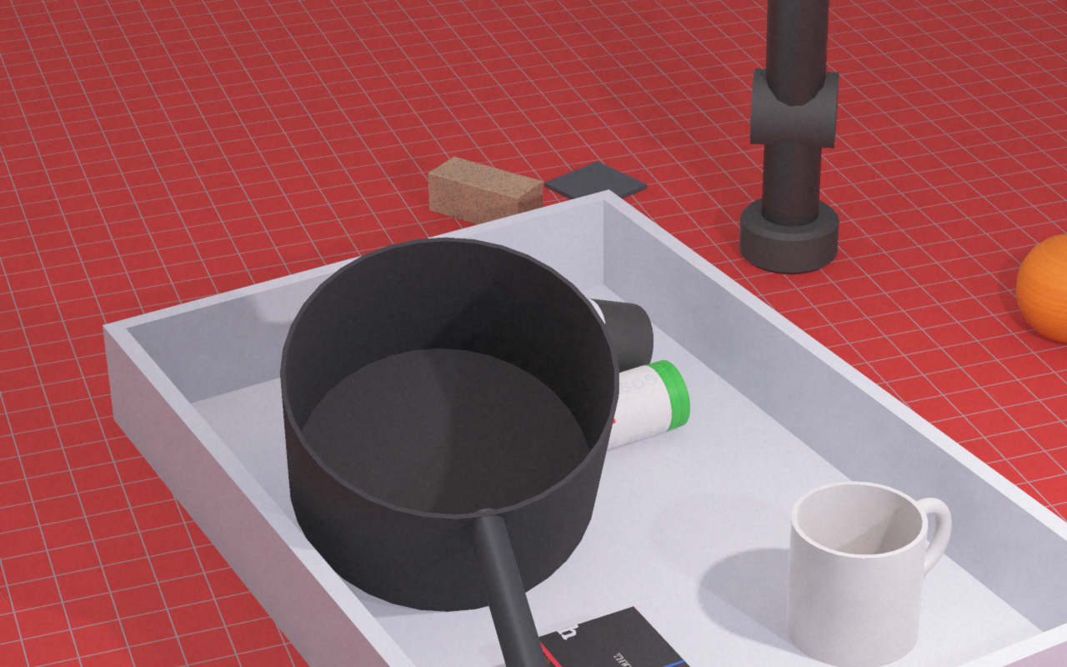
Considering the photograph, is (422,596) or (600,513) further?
(600,513)

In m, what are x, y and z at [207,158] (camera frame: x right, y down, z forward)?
(-0.275, -0.148, 1.990)

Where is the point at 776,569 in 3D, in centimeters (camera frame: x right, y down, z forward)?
(15.0, 14.6, 145.6)

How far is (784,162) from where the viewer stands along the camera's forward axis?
5.788ft

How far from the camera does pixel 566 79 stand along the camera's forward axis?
212.4 cm

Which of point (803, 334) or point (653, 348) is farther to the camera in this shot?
point (653, 348)

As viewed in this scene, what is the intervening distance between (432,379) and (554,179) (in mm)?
458

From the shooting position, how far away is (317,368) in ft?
4.809

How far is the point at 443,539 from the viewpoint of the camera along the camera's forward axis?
4.417 feet

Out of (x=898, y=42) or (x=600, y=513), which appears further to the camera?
(x=898, y=42)

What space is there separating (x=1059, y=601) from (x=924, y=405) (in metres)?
0.277

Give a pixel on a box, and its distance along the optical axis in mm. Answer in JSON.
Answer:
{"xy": [481, 192], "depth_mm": 1858}

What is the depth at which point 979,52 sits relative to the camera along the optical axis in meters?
2.165

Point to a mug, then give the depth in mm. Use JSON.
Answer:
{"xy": [859, 589], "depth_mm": 1341}

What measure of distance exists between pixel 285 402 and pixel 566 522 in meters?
0.181

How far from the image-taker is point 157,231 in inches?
73.77

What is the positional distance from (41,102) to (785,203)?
71.3 cm

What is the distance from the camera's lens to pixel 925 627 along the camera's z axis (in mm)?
1402

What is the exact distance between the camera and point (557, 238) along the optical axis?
5.703ft
